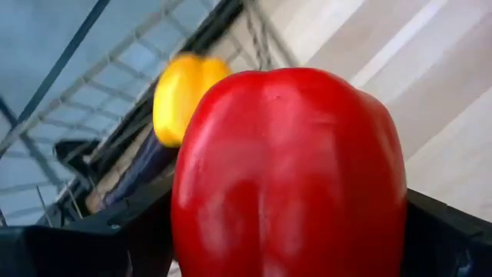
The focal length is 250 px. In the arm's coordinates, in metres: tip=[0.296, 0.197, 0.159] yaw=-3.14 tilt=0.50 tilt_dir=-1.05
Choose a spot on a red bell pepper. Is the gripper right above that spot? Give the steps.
Red bell pepper: pixel (288, 169)
Spot straight below the gripper: (271, 184)
Offset right in the image: about 0.013 m
Offset up in the image: about 0.008 m
Image right, in the arm's axes = (cos(yaw), sin(yaw)) = (cos(-3.14), sin(-3.14)) = (-1.000, -0.002)
Image up, in the arm's axes = (-sin(yaw), cos(yaw)) = (0.002, -1.000)
Move = offset right * image right + offset up * image up = 0.013 * (-1.000, -0.002) + 0.008 * (0.002, -1.000) = (-0.013, -0.008) m
Goal = tip + move = (0.296, 0.197) + (-0.013, -0.008) = (0.283, 0.189) m
Length of the move = sqrt((-0.013)^2 + (-0.008)^2) = 0.015 m
Lined up (within 0.02 m)? 0.015 < 0.02, so yes
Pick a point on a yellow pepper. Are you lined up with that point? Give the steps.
Yellow pepper: pixel (181, 97)
Spot straight below the gripper: (271, 184)
Offset right in the image: about -0.083 m
Offset up in the image: about 0.061 m
Image right, in the arm's axes = (cos(yaw), sin(yaw)) = (cos(-3.14), sin(-3.14)) = (-1.000, -0.002)
Image up, in the arm's axes = (-sin(yaw), cos(yaw)) = (0.002, -1.000)
Move = offset right * image right + offset up * image up = -0.083 * (-1.000, -0.002) + 0.061 * (0.002, -1.000) = (0.083, -0.061) m
Goal = tip + move = (0.296, 0.197) + (0.083, -0.061) = (0.379, 0.136) m
Length of the move = sqrt(0.083^2 + (-0.061)^2) = 0.103 m
Lined up (within 0.02 m)? 0.103 >= 0.02, so no
